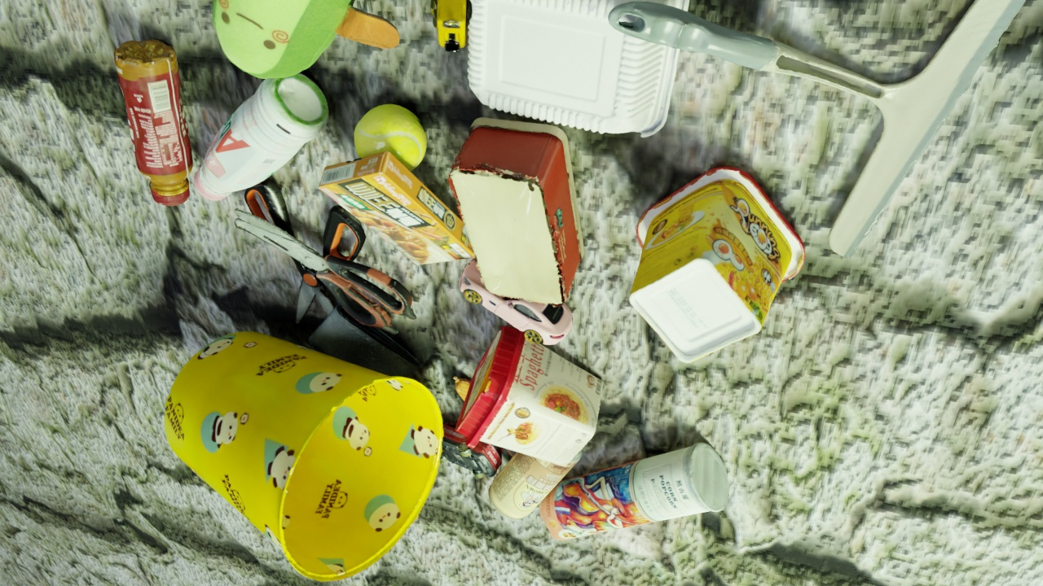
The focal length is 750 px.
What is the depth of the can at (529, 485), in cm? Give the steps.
Opposite edges: (580, 452), (521, 518)
Actual size across the line of sight: about 10.2 cm
Size in the image = sqrt((580 - 521)^2 + (518 - 452)^2) = 89 px
Depth = focal length * actual size / size in the image = 750 * 10.2 / 89 = 86.0 cm
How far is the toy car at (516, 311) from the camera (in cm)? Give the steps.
Opposite edges: (459, 277), (569, 332)
Actual size across the line of sight: about 12.2 cm
Size in the image = sqrt((569 - 459)^2 + (332 - 277)^2) = 123 px
Depth = focal length * actual size / size in the image = 750 * 12.2 / 123 = 74.4 cm
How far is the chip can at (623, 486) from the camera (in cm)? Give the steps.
Opposite edges: (540, 507), (727, 474)
Actual size across the line of sight: about 21.2 cm
Size in the image = sqrt((727 - 540)^2 + (507 - 474)^2) = 190 px
Depth = focal length * actual size / size in the image = 750 * 21.2 / 190 = 83.7 cm
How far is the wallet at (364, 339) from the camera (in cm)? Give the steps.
Opposite edges: (319, 325), (417, 375)
Actual size across the line of sight: about 13.4 cm
Size in the image = sqrt((417 - 319)^2 + (375 - 325)^2) = 110 px
Depth = focal length * actual size / size in the image = 750 * 13.4 / 110 = 91.4 cm
